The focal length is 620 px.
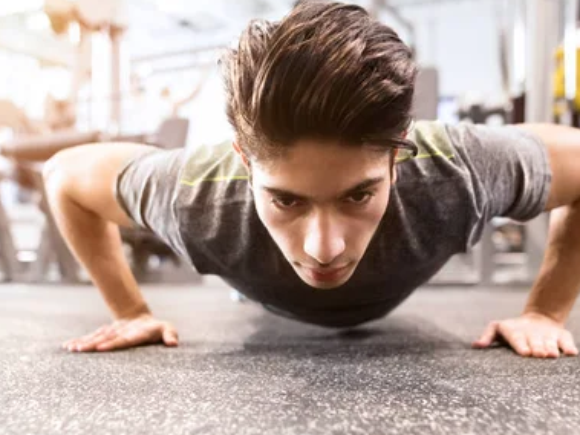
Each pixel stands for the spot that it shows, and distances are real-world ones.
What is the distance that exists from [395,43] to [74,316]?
105 cm

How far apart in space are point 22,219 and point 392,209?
526 centimetres

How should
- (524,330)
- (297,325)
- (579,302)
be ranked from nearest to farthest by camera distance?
(524,330)
(297,325)
(579,302)

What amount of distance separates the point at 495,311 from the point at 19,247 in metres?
5.16

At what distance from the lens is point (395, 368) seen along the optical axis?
67 centimetres

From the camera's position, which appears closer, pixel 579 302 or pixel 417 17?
pixel 579 302

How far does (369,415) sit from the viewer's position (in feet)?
1.52

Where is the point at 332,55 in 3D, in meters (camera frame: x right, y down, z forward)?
(0.04, -0.14, 0.56)

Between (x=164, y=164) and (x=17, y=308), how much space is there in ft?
3.29

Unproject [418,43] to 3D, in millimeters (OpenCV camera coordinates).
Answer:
(1270, -1707, 6147)

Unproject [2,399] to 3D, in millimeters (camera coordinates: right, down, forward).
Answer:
(-257, 163, 559)

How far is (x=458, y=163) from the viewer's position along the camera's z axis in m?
0.69

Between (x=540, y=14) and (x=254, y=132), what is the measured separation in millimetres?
1849

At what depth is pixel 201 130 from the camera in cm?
527

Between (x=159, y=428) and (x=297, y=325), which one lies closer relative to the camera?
(x=159, y=428)

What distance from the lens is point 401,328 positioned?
1076mm

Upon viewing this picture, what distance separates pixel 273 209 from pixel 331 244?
7 centimetres

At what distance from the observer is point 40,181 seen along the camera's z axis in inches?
103

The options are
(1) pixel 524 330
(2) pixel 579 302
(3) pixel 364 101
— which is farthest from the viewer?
(2) pixel 579 302

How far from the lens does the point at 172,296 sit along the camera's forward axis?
79.7 inches

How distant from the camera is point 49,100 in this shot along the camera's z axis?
2938mm

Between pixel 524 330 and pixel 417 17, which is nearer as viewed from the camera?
pixel 524 330

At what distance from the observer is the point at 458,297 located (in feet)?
6.02
